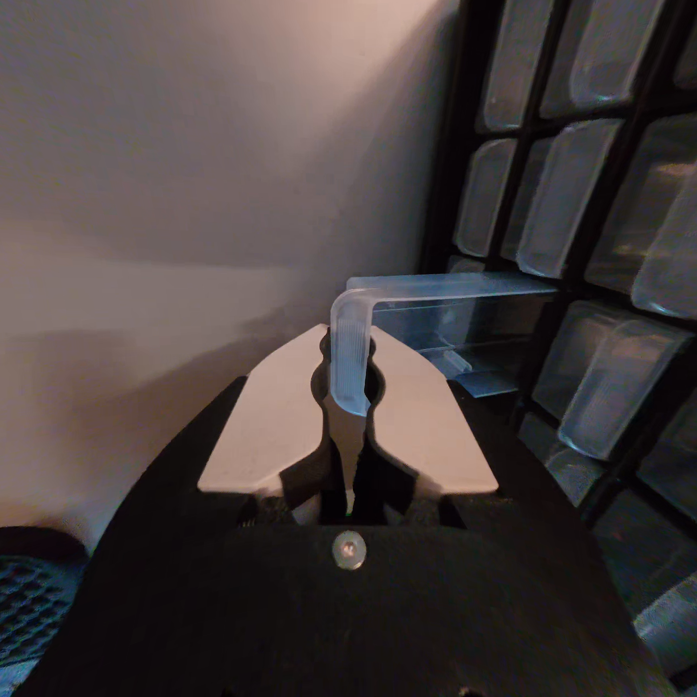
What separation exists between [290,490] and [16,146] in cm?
20.0

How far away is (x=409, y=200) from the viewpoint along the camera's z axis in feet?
0.654

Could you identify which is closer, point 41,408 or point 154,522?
point 154,522

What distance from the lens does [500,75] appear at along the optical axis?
0.133 metres

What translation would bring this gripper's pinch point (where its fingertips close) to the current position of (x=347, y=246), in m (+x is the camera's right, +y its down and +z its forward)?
(0.000, -0.062, 0.057)

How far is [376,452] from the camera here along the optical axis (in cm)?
7.2

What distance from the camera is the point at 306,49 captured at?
14.9 centimetres

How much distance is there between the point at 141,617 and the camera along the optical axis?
0.139 feet

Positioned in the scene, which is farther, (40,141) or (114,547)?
(40,141)

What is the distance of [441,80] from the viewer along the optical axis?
172 millimetres

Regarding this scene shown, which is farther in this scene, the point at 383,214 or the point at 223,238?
the point at 383,214

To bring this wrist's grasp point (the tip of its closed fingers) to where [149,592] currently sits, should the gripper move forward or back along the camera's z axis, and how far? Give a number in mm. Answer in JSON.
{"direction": "back", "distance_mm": 100}

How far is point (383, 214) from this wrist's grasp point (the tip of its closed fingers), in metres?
0.101

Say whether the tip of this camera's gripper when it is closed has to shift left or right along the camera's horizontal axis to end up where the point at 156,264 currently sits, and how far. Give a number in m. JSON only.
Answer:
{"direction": "left", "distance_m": 0.114}

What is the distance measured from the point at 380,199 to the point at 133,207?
5.65 inches

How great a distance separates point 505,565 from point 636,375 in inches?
3.65

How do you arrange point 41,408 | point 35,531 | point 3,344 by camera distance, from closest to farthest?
point 3,344 < point 41,408 < point 35,531

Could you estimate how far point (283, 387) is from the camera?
0.091 meters

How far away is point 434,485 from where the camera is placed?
64 millimetres

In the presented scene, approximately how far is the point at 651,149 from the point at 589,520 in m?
0.140

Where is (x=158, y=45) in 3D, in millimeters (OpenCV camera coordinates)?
(-87, -139, 134)

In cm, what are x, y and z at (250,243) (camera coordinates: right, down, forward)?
(-6.1, -6.6, 18.3)

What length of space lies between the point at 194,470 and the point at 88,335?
0.173 m

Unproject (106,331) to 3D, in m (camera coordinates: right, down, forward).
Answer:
(-0.151, -0.011, 0.182)

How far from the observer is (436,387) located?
9.1 cm

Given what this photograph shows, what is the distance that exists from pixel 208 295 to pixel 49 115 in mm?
102

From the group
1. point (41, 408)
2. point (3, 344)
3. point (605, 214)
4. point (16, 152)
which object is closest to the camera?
point (605, 214)
